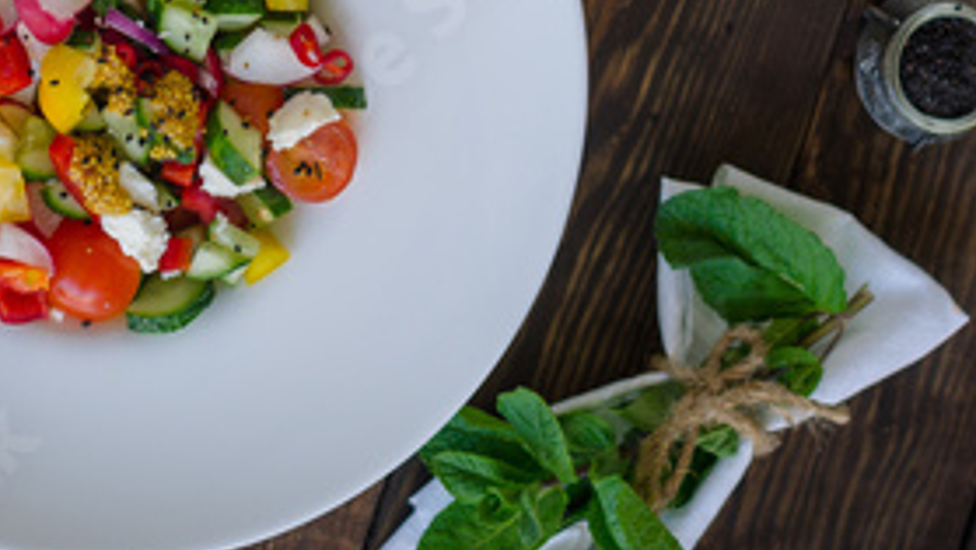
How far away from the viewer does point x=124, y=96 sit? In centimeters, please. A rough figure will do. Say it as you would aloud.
Sixty-four centimetres
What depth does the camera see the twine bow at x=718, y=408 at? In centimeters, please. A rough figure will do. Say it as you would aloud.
Sixty-six centimetres
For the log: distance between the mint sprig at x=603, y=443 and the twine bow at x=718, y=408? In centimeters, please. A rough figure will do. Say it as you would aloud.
Four centimetres
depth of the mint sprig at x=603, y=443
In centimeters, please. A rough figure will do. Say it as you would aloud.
Sixty-eight centimetres
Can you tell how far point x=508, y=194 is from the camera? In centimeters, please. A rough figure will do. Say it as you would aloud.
Sixty-four centimetres
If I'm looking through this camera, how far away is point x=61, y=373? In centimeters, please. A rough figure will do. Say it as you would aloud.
Sixty-five centimetres
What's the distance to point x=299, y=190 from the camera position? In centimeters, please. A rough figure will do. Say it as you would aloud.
Sixty-five centimetres
